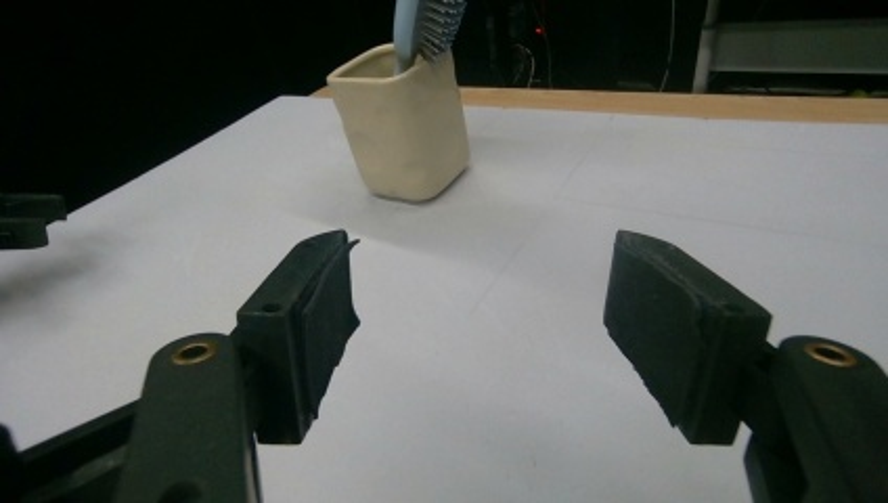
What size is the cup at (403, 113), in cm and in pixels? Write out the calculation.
Actual size: about 13.9 cm
Edges: (381, 47), (431, 198)
Apparent size = sqrt((431 - 381)^2 + (198 - 47)^2) = 159 px
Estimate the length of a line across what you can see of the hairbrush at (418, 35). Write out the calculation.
Actual size: about 4.2 cm
Edges: (394, 35), (455, 35)
Apparent size = 455 - 394 = 61 px
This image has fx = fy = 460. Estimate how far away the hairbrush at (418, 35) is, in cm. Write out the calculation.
Distance = focal length * actual size / apparent size = 460 * 4.2 / 61 = 31.7 cm
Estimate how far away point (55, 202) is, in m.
0.40
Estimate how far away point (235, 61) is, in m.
1.15
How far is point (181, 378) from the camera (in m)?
0.06
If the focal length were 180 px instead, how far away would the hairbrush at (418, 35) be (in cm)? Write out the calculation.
Distance = focal length * actual size / apparent size = 180 * 4.2 / 61 = 12.4 cm
